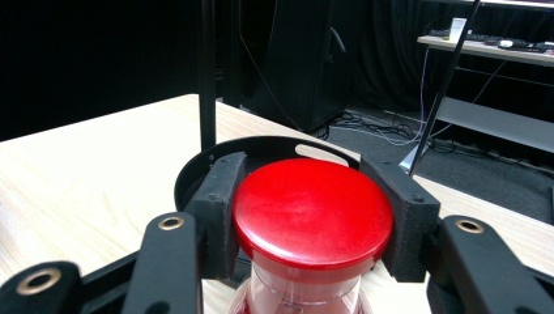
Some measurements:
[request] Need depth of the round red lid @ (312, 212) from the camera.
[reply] 2.9 inches.
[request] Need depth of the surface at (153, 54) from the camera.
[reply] 53.7 inches.
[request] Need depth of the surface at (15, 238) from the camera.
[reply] 11.5 inches.
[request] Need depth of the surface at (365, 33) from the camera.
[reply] 78.3 inches.
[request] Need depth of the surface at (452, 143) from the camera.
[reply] 78.0 inches.
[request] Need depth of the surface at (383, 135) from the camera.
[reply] 82.0 inches.
